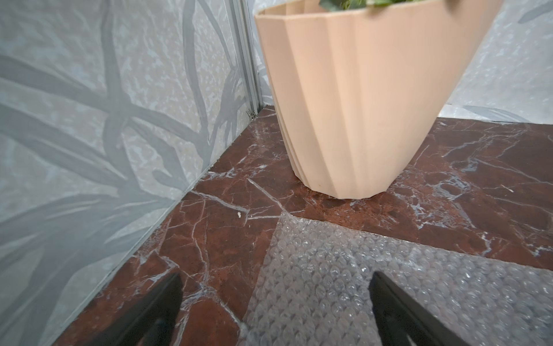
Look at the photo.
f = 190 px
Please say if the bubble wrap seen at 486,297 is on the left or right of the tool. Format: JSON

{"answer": "right"}

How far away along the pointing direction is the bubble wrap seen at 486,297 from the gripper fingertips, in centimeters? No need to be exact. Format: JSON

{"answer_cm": 4}

